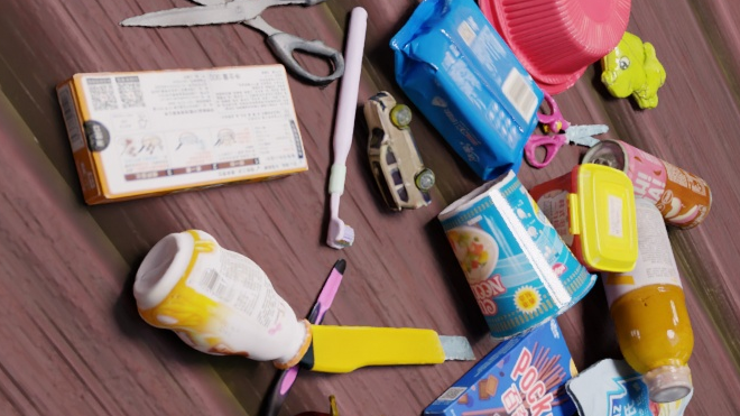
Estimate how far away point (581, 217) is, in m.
0.851
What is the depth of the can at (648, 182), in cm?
100.0
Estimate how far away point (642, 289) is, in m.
0.882
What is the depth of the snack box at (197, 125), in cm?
65.3
